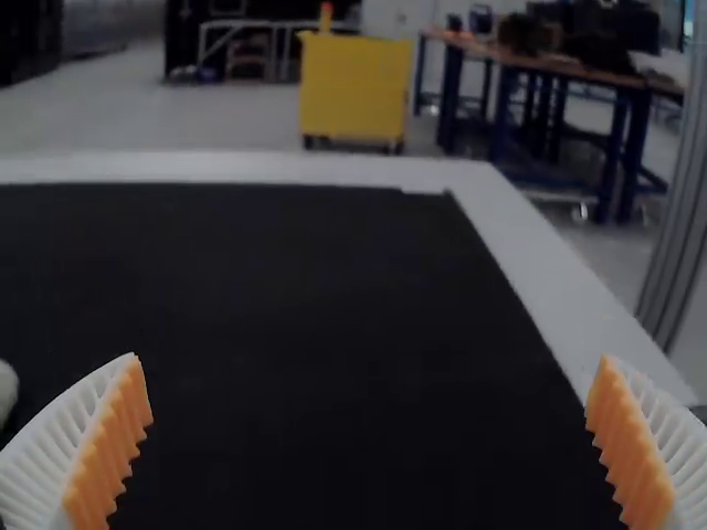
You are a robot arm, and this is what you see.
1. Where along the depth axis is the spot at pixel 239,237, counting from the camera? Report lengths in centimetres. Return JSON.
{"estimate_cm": 69.6}
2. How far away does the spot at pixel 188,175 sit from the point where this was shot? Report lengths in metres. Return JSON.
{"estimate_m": 0.942}
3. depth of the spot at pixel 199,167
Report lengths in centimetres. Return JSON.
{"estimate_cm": 98.6}
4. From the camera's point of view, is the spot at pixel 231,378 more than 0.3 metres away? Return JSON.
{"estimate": true}
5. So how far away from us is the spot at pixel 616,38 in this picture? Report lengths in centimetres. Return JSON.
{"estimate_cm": 317.0}
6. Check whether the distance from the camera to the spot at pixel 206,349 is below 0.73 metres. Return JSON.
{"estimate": true}
